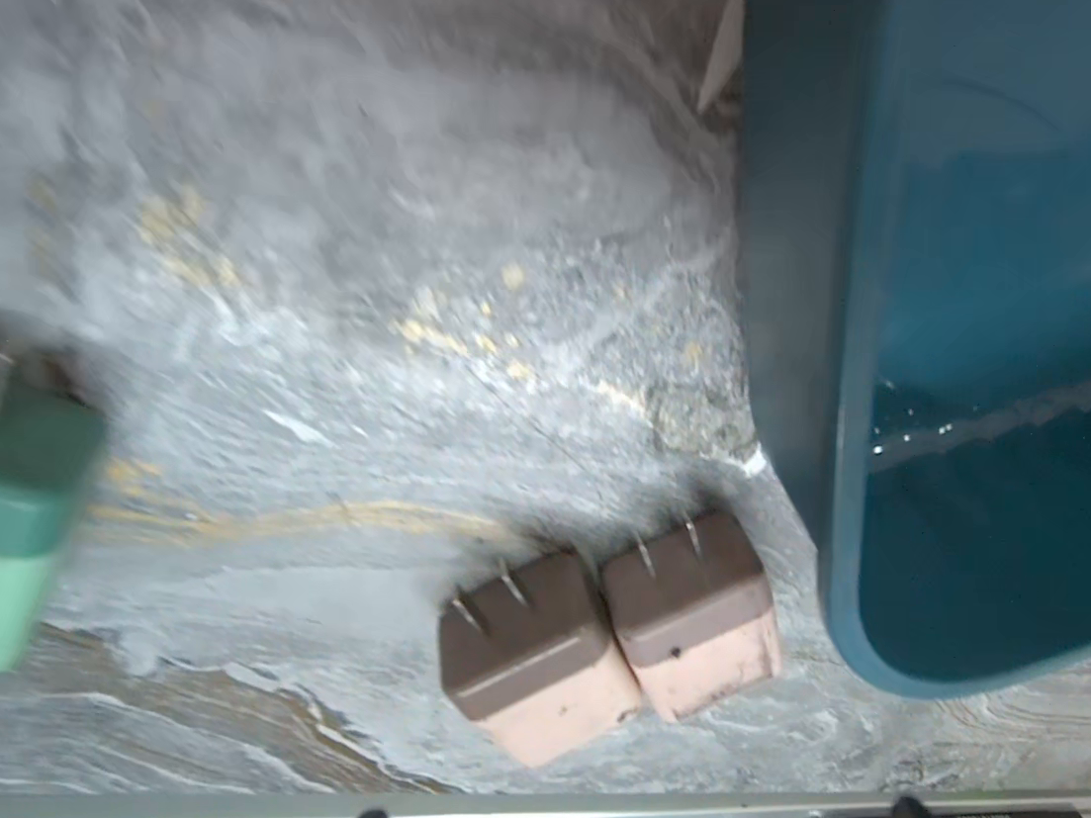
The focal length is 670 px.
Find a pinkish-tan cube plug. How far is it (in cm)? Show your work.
Pixel: (534, 677)
Opposite edges: (491, 581), (572, 748)
Apparent size = sqrt((572 - 491)^2 + (748 - 581)^2) = 186 px
Actual size: about 5.0 cm
Depth = focal length * actual size / apparent size = 670 * 5.0 / 186 = 18.0 cm
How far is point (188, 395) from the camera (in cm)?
13.0
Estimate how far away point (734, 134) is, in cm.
13.0
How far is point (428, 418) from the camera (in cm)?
14.7
